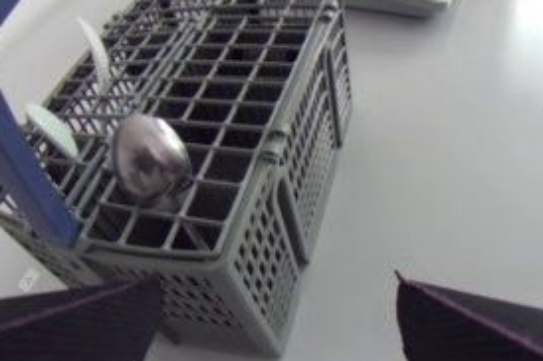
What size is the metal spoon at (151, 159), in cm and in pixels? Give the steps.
Physical size ≈ 3.2 cm
Endpoints: (151, 116), (151, 207)
Apparent size = 207 - 116 = 91 px
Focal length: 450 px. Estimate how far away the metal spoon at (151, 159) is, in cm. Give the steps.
Distance from the camera = focal length * physical size / apparent size = 450 * 3.2 / 91 = 15.8 cm
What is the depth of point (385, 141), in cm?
33.0
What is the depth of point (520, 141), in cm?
31.0
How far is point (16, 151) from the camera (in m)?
0.126
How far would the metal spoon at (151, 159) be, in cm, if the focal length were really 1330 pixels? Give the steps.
Distance from the camera = focal length * physical size / apparent size = 1330 * 3.2 / 91 = 46.8 cm
